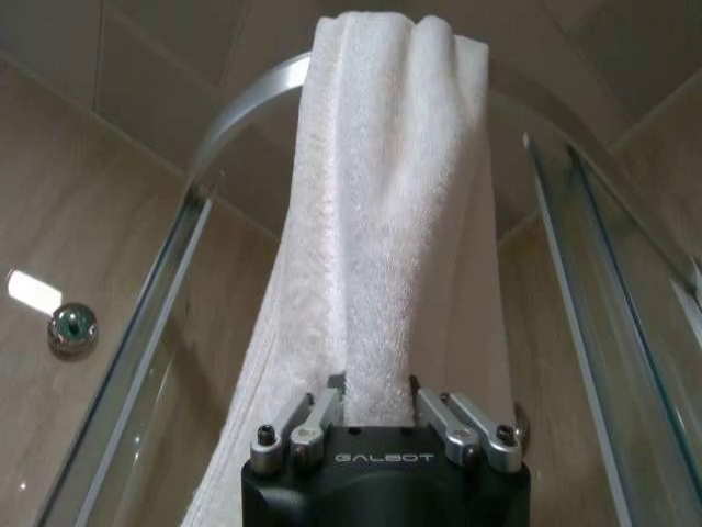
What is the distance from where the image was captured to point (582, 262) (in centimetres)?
43.5

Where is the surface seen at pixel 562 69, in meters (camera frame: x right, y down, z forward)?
(0.495, -0.353, 0.824)

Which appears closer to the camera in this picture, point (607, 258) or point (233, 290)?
point (607, 258)

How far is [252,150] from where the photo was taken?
3.427ft

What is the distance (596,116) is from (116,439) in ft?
3.548

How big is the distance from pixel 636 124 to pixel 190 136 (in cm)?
118.7

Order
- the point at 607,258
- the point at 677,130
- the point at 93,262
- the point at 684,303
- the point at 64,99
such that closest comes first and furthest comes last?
the point at 607,258
the point at 684,303
the point at 677,130
the point at 93,262
the point at 64,99

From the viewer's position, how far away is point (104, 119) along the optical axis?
104.3 cm

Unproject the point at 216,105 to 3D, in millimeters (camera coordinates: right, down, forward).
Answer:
(-373, -344, 987)

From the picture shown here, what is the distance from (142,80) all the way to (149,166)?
7.69 inches

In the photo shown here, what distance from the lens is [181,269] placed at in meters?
0.574

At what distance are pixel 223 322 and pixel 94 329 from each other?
30.4 centimetres

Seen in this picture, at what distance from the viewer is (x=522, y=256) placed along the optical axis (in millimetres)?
1073

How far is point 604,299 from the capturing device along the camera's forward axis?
415 mm

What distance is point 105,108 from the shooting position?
3.362 ft

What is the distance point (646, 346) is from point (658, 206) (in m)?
0.574

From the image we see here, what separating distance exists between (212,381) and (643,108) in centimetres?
119.2

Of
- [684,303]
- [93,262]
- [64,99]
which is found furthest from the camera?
[64,99]

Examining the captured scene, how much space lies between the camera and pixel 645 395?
0.355 metres

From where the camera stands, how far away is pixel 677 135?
0.787 meters

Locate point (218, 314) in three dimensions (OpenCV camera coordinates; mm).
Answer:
(-384, 94, 1034)

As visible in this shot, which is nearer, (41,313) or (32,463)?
(32,463)

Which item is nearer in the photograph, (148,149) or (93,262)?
(93,262)
